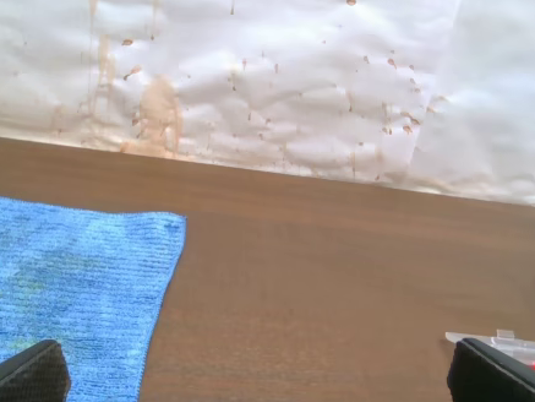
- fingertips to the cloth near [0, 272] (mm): 331
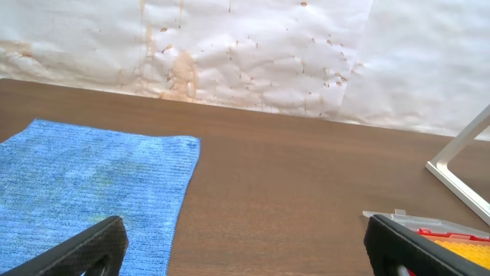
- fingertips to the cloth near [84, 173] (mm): 331
